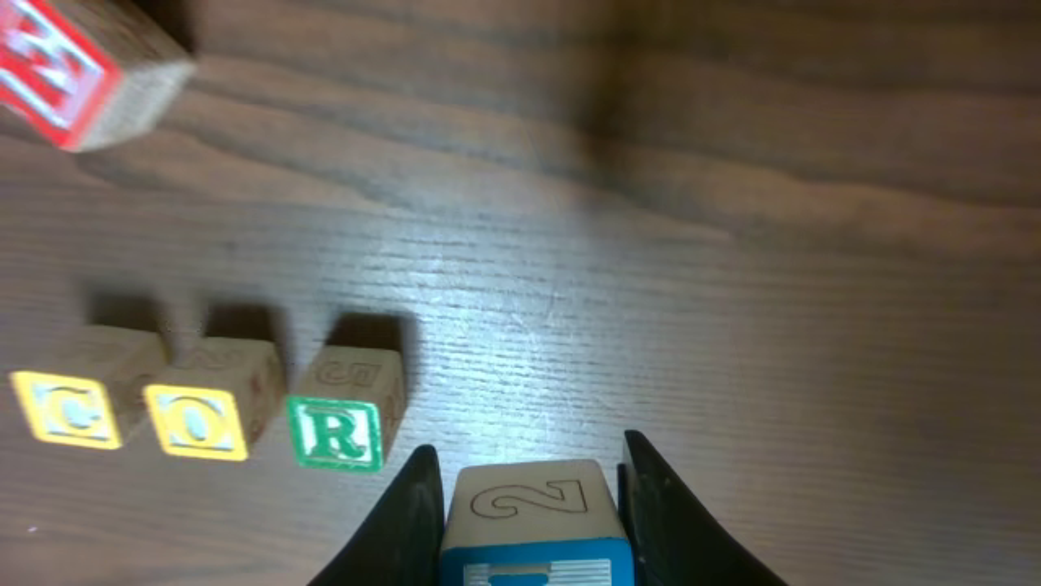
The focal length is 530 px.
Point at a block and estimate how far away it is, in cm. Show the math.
Position in the image: (77, 391)
Edges: (78, 444), (94, 326)
Size in pixels = sqrt((94 - 78)^2 + (444 - 326)^2) = 119 px
Physical size ≈ 4.2 cm
Depth = focal length * physical size / size in pixels = 530 * 4.2 / 119 = 18.7 cm
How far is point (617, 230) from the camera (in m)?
0.17
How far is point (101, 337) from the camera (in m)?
0.19
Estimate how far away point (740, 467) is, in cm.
20.2
